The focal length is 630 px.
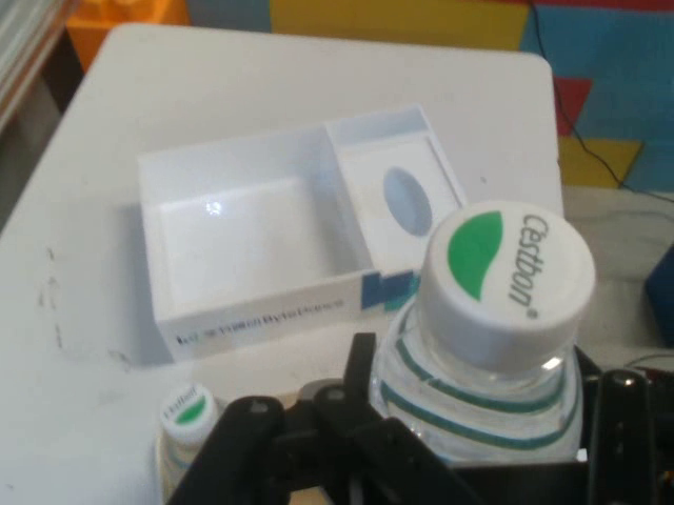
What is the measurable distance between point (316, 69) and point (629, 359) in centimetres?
81.4

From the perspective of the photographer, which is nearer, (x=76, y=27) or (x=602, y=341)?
(x=76, y=27)

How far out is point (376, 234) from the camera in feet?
1.932

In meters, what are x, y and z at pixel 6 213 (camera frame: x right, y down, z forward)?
(-0.518, -0.061, 1.008)

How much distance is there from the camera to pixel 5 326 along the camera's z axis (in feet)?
2.003

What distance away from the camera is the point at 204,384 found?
1.903ft

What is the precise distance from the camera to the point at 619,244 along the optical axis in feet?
4.481

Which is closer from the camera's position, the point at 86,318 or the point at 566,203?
the point at 86,318

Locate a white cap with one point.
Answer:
[509,275]

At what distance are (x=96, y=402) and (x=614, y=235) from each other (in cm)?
115.7

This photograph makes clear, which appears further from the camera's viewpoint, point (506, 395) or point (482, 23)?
point (482, 23)

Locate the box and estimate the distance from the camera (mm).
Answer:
(285, 242), 673 mm

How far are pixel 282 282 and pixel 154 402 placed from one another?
0.546ft

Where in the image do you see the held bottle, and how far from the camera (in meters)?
(480, 389), 0.136 meters

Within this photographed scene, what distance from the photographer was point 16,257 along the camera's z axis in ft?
2.155

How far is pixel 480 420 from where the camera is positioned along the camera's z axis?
13.7 cm

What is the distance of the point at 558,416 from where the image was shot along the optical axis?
0.450 ft

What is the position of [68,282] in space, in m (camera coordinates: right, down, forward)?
(-0.268, 0.031, 0.641)

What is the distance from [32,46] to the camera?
91.2 centimetres

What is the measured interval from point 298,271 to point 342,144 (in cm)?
14.2
